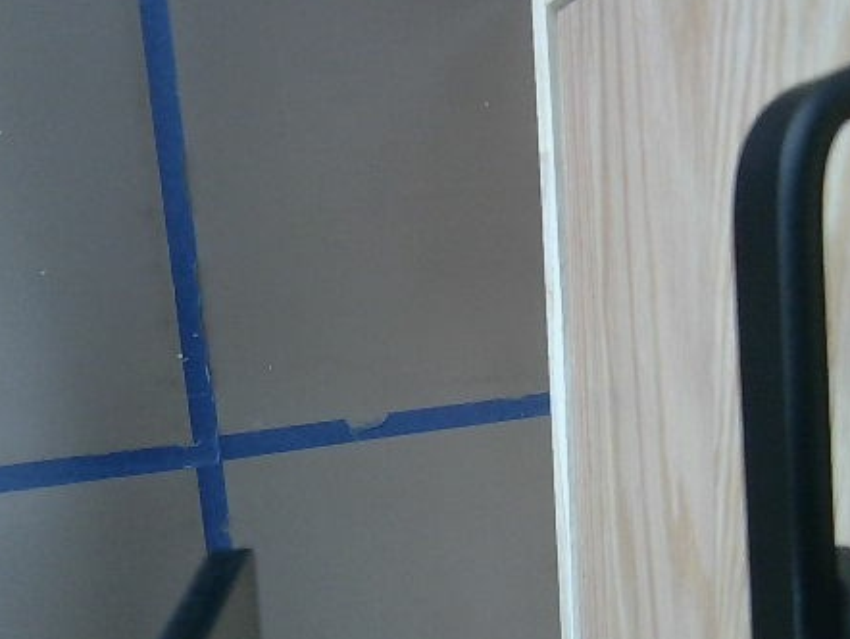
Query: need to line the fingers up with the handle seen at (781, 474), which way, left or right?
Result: Right.
